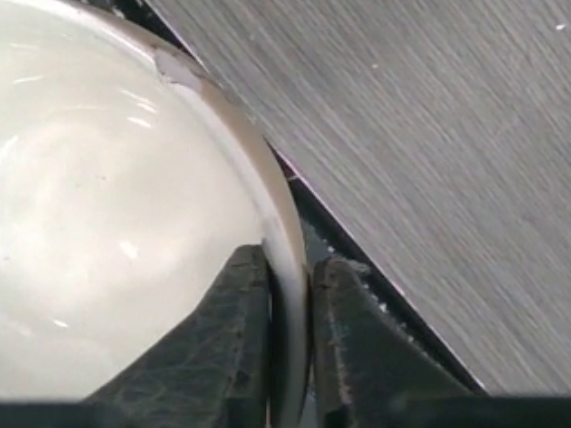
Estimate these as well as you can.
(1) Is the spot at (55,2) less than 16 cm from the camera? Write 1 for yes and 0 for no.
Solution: 1
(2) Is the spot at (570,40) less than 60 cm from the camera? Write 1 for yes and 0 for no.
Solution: 1
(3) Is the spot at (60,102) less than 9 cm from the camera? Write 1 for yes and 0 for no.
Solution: 0
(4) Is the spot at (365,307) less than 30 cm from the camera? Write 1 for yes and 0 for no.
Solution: 1
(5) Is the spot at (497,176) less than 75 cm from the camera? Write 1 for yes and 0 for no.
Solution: 1
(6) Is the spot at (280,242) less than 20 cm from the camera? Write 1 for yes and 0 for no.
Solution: 1
